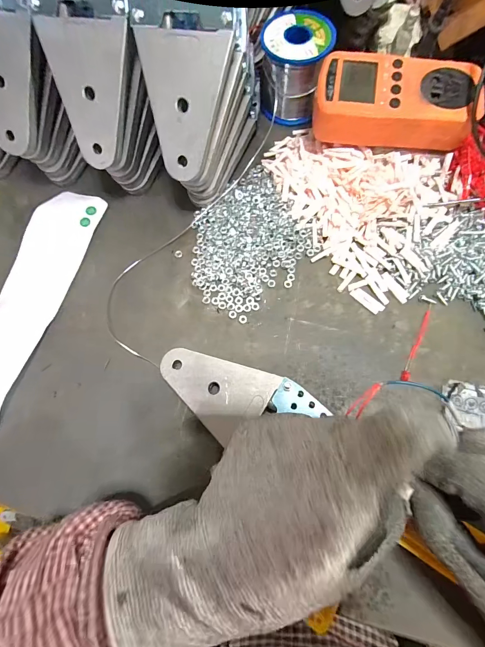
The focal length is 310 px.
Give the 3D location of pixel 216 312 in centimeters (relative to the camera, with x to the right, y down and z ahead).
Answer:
(-2.3, -1.0, 27.2)

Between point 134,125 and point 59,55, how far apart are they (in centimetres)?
6.1

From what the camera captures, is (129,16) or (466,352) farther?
(466,352)

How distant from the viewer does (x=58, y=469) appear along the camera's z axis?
0.243 meters

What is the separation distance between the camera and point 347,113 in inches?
9.62

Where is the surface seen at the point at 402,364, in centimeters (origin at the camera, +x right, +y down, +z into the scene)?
(13.1, 3.4, 25.2)

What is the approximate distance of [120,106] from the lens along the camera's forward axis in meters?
0.234

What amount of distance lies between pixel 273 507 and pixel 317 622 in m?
0.126

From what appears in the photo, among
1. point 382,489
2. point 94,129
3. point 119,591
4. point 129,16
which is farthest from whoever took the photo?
point 94,129

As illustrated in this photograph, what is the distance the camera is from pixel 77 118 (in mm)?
240

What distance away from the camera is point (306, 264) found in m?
0.278

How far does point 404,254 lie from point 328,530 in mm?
235

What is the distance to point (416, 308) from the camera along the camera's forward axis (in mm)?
263

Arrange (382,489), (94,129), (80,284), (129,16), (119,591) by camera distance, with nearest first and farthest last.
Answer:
(382,489) < (119,591) < (129,16) < (94,129) < (80,284)

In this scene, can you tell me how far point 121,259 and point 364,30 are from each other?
0.343 meters

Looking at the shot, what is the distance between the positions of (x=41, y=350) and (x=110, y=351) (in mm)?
59

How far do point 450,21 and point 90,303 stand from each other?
1.353ft

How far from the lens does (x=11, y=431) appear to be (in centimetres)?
25.3

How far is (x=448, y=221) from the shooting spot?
26.2 cm

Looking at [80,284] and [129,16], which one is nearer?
[129,16]

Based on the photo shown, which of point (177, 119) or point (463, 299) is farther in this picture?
point (463, 299)

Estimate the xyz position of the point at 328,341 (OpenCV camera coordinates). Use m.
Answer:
(0.074, 0.015, 0.263)

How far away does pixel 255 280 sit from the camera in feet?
0.904
